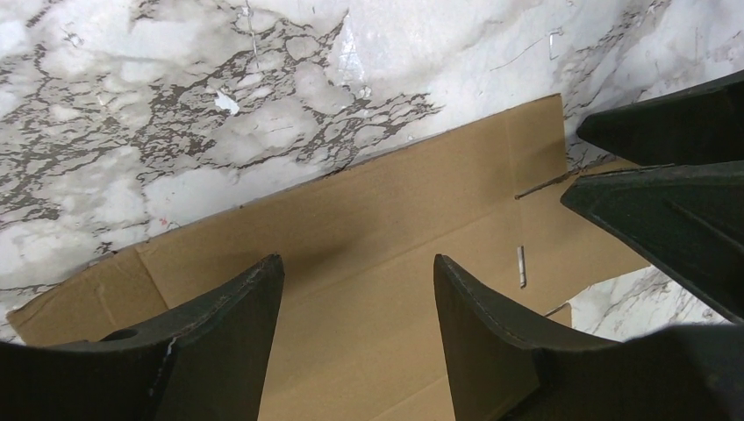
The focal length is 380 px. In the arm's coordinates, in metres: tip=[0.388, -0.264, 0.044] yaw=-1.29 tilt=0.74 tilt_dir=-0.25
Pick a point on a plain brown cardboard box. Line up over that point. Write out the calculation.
Plain brown cardboard box: pixel (357, 228)
Going straight down, the gripper lands at: (335, 243)
Offset right in the image ≈ 0.010 m
Offset up in the image ≈ 0.005 m
Image right, in the arm's axes = (cos(yaw), sin(yaw)) = (cos(-1.29), sin(-1.29)) = (0.277, -0.961)
Image up, in the arm's axes = (-sin(yaw), cos(yaw)) = (0.961, 0.277)
Move = offset right · image right + offset up · image up = 0.010 · (0.277, -0.961) + 0.005 · (0.961, 0.277) = (0.008, -0.008) m
New position = tip + move = (0.388, -0.264) + (0.008, -0.008) = (0.396, -0.272) m
Distance to move = √(0.008² + (-0.008)²) = 0.011 m
Already lined up (within 0.02 m)? 0.011 < 0.02, so yes
